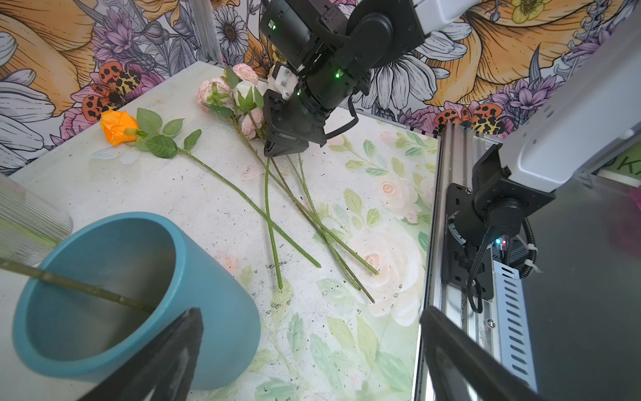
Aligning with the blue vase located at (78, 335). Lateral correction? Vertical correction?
4.7 inches left, 0.9 inches down
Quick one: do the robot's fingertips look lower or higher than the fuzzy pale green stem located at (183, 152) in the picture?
lower
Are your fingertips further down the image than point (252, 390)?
no
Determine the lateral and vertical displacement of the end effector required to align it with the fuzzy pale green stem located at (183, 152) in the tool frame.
10.0 inches left, 1.7 inches down
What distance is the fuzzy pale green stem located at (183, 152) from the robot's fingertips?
17.7 inches
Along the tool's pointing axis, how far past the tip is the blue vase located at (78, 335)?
0.4 inches
